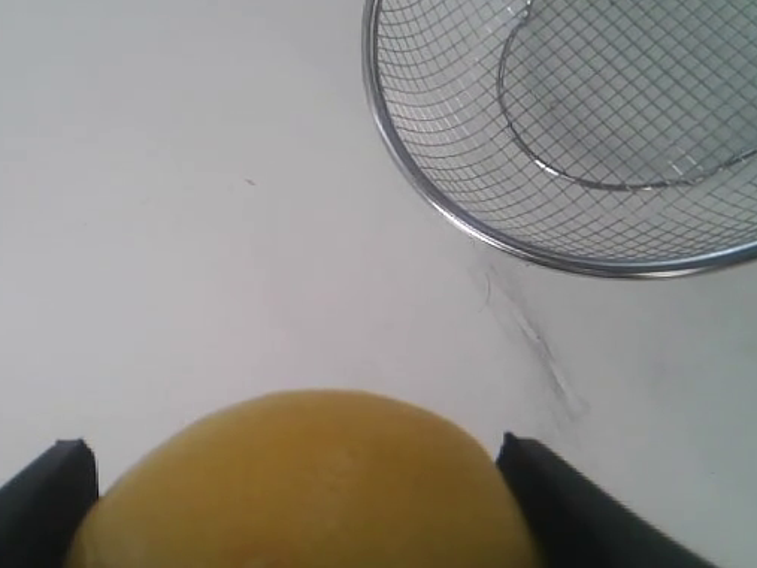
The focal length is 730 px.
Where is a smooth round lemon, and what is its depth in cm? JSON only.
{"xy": [314, 538], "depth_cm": 8.1}
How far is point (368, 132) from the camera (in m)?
0.352
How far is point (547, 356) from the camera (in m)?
0.306
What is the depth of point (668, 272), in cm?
23.8
